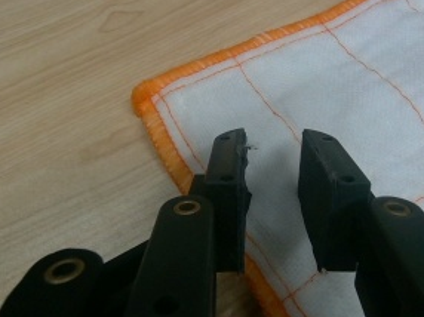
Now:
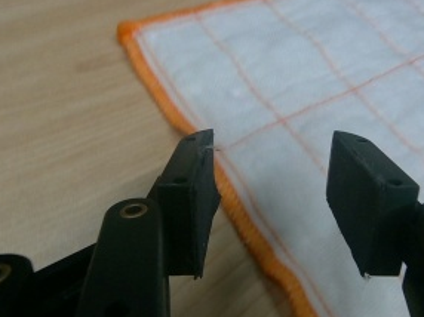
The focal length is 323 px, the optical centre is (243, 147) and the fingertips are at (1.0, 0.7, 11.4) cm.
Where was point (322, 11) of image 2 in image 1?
[406, 39]
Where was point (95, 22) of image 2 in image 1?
[102, 81]
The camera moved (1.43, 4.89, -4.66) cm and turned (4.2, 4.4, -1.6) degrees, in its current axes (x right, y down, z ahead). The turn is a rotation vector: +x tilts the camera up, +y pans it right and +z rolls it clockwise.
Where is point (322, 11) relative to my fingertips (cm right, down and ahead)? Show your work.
In image 1: (406, 39)
Lens distortion: small
Corrected for the turn = (406, 39) rotated by (-4.2, -4.4, 1.6) degrees = (375, 72)
Parallax in y = 72 − 11 = 61 px
Pixels from centre = 72 − 147 = -75 px
Depth = (focal length × move down − pixels from centre × move ahead) / parallax = (323 × 4.89 − (-75) × (-4.66)) / 61 = (1579.47 − 349.5) / 61 = 1229.97 / 61 = 20.2 cm
Right of the camera = (x − centre x) × depth / focal length = (322 − 243) × 20.2 / 323 = 4.9 cm
Down from the camera = (y − centre y) × depth / focal length = (11 − 147) × 20.2 / 323 = -8.5 cm
From the fingertips = (right, down, depth) − fingertips = (4.9, -8.5, 20.2) − (1.0, 0.7, 11.4) = (3.9, -9.2, 8.8) cm
Between the fingers? no
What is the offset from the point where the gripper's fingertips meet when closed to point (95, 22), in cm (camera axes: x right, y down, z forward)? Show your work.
In image 1: (102, 81)
Lens distortion: small
Corrected for the turn = (102, 81) rotated by (-4.2, -4.4, 1.6) degrees = (75, 99)
Parallax in y = 99 − 22 = 77 px
Pixels from centre = 99 − 147 = -48 px
Depth = (focal length × move down − pixels from centre × move ahead) / parallax = (323 × 4.89 − (-48) × (-4.66)) / 77 = (1579.47 − 223.68) / 77 = 1355.79 / 77 = 17.6 cm
Right of the camera = (x − centre x) × depth / focal length = (95 − 243) × 17.6 / 323 = -8.1 cm
Down from the camera = (y − centre y) × depth / focal length = (22 − 147) × 17.6 / 323 = -6.8 cm
From the fingertips = (right, down, depth) − fingertips = (-8.1, -6.8, 17.6) − (1.0, 0.7, 11.4) = (-9.1, -7.5, 6.2) cm
Between the fingers? no
